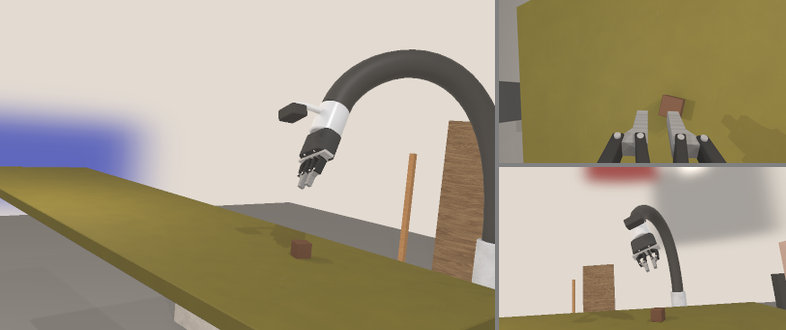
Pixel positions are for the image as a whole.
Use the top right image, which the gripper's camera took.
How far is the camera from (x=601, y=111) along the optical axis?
32.3cm

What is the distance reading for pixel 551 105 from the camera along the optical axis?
14.58 inches

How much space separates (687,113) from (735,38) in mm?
140

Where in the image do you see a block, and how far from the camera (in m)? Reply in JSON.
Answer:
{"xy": [670, 105], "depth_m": 0.244}

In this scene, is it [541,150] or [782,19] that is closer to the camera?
[782,19]

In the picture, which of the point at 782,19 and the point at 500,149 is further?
the point at 500,149

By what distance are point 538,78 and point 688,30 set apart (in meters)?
0.362

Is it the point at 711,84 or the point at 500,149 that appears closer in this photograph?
the point at 711,84

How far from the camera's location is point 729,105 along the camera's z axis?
0.808 ft

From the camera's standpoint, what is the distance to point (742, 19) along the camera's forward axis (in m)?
0.250

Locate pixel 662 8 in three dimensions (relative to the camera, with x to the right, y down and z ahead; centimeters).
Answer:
(3.7, -13.5, 29.6)

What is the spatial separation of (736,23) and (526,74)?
475 mm

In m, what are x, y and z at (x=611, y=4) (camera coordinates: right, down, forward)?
(-0.064, -0.160, 0.336)

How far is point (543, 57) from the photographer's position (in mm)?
392

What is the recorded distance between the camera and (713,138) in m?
0.250

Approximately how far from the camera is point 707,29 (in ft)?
0.874

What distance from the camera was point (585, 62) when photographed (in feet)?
1.138

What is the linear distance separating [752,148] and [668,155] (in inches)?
4.95
